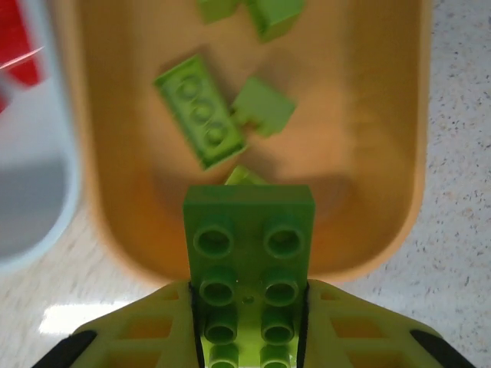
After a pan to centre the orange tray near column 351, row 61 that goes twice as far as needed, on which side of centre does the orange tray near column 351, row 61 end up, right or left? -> left
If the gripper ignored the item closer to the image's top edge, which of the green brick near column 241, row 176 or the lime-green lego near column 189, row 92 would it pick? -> the green brick
